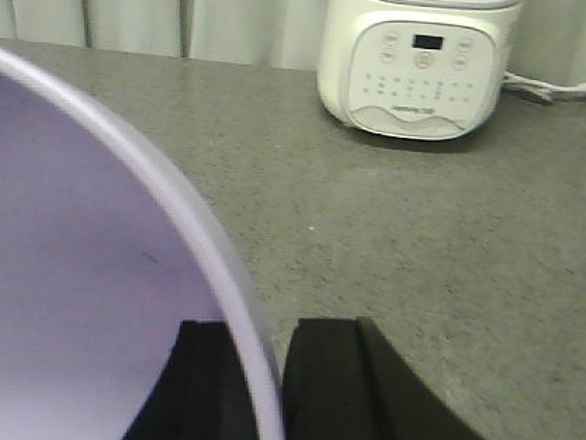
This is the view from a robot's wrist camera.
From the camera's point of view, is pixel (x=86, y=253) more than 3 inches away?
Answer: Yes
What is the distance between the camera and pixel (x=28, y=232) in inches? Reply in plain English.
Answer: I'd say 5.8 inches.
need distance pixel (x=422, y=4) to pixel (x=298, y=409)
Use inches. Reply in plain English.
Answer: Best guess: 25.5 inches.
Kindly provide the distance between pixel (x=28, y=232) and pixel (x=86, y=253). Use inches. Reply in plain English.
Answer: 0.5 inches or so.
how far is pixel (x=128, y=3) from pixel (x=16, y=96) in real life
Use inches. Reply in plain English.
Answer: I get 32.8 inches.
